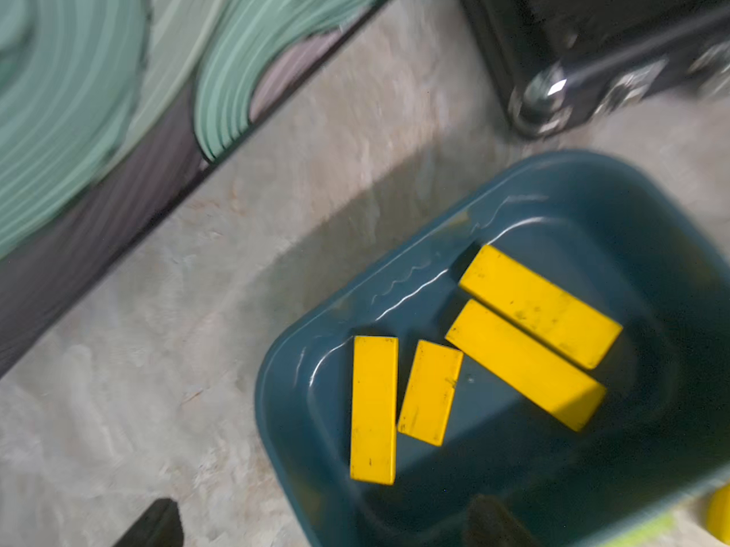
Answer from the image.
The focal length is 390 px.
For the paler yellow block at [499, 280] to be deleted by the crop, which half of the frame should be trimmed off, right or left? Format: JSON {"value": "right"}
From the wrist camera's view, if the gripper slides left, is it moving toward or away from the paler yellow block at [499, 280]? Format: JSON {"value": "away from"}
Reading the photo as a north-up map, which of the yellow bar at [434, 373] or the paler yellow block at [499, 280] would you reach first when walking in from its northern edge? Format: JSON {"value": "the paler yellow block"}
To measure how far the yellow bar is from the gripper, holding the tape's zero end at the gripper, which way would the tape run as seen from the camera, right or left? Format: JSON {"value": "right"}
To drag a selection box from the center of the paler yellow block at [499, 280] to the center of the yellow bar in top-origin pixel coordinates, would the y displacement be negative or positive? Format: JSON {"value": "positive"}
